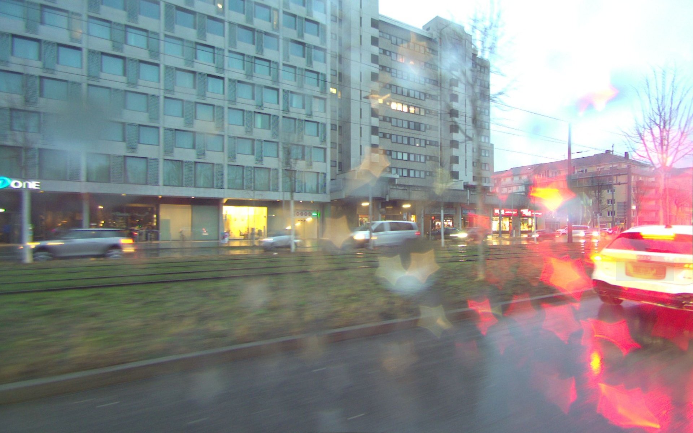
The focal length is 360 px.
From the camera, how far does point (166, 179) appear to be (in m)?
33.4

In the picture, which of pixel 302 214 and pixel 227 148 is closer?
pixel 227 148

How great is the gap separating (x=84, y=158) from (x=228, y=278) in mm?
29820

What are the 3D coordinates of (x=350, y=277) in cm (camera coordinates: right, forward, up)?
(3, 851, -135)

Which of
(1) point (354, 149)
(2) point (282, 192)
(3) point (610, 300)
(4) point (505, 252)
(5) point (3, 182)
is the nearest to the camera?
(3) point (610, 300)

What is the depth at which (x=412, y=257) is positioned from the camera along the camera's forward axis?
13.0 meters

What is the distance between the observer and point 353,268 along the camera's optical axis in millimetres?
10060

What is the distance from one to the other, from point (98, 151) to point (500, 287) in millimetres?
34837

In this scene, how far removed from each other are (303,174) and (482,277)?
3616 centimetres

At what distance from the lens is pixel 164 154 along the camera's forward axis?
33.0 m

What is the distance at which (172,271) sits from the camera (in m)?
9.21

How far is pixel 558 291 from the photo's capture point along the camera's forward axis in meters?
6.60

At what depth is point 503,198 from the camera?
185 feet

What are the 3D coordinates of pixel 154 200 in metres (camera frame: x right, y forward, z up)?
(-18.87, 34.44, 1.75)

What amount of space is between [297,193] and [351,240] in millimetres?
18471

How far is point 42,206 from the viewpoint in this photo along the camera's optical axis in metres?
30.2

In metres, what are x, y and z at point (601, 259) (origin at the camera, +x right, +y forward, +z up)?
(4.05, 5.71, -0.63)

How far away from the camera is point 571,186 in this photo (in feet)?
135

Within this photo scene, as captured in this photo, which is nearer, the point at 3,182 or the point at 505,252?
the point at 505,252

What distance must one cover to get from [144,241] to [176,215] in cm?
370

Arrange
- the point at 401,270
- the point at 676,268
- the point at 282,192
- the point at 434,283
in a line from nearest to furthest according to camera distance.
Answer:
the point at 676,268 → the point at 434,283 → the point at 401,270 → the point at 282,192

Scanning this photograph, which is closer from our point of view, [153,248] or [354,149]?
[153,248]

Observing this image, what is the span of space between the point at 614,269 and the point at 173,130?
36.2m
